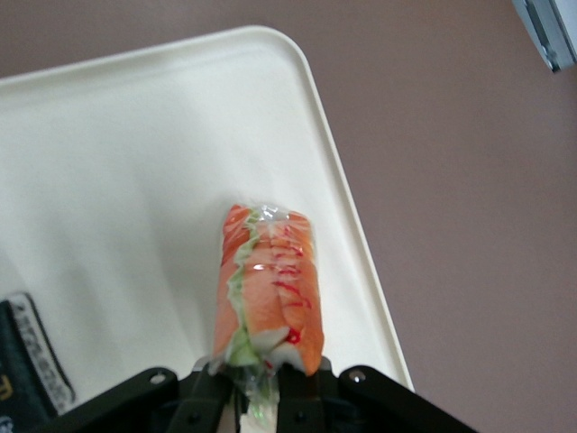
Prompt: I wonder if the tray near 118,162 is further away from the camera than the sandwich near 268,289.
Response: yep

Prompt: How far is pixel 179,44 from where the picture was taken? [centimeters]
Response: 22.7 cm

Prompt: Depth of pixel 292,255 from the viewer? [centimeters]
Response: 15.7 cm

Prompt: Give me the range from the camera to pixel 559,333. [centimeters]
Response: 27.3 cm

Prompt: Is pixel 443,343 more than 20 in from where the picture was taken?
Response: nope

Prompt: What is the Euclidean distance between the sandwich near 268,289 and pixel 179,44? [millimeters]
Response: 184 mm

